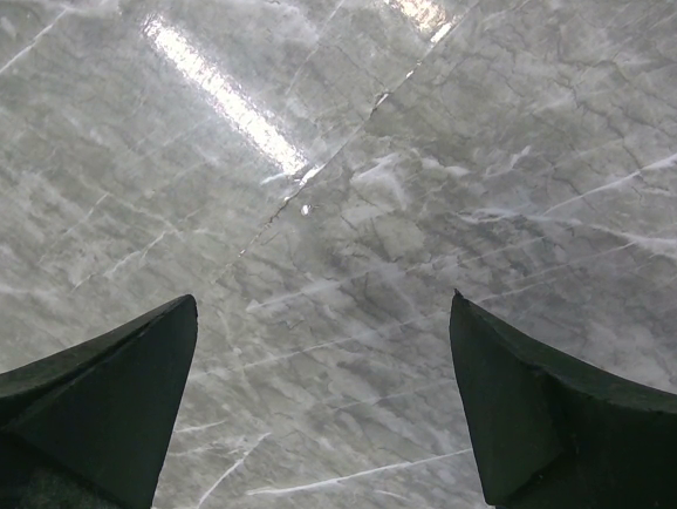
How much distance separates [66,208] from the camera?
23.0 centimetres

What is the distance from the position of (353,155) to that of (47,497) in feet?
0.50

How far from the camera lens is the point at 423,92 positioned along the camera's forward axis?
17.7 centimetres

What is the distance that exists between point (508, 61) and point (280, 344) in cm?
15.9

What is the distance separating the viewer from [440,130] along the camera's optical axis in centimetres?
18.1

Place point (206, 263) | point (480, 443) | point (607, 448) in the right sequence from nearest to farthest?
point (607, 448) → point (480, 443) → point (206, 263)

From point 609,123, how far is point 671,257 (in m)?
0.06

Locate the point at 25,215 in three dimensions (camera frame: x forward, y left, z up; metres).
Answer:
(0.237, 0.163, 0.020)

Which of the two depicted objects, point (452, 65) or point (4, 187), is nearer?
point (452, 65)

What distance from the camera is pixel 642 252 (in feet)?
0.59

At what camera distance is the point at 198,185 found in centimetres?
21.1

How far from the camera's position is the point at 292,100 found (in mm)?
189

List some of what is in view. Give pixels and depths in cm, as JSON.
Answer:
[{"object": "marbled tabletop", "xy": [328, 207], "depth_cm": 20.1}]

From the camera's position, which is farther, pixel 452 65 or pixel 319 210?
pixel 319 210

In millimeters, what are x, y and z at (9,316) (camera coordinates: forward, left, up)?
(263, 190, -35)

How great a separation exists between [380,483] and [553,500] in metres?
0.19

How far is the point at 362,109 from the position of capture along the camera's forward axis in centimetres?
18.4

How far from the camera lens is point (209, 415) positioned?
0.26m
